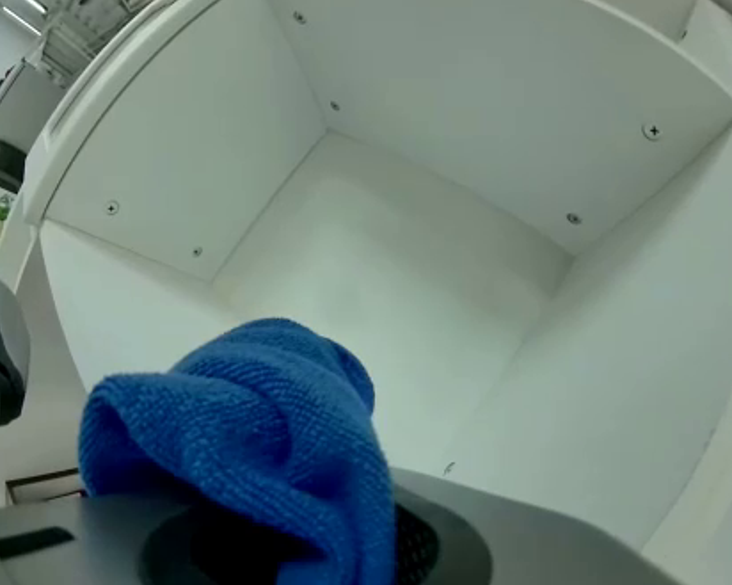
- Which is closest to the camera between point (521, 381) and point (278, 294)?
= point (521, 381)
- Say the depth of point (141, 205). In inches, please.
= 8.7
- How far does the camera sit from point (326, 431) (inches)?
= 2.3
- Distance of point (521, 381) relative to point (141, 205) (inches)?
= 16.0
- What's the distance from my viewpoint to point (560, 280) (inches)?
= 11.0
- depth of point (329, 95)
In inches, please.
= 12.4
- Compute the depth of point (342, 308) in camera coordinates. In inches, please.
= 12.7
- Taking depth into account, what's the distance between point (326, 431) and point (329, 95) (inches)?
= 15.4
